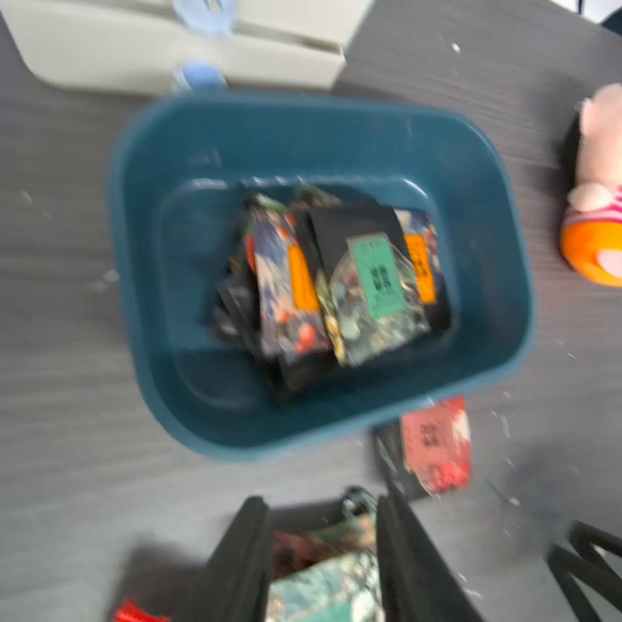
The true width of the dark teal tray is 0.165 meters.
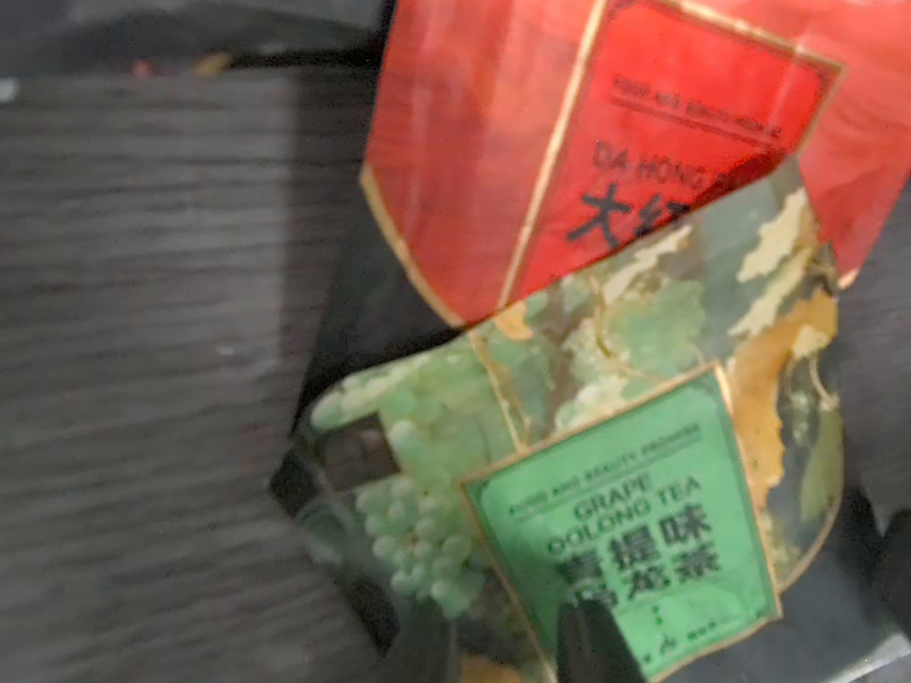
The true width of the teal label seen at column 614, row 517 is 0.033 meters.
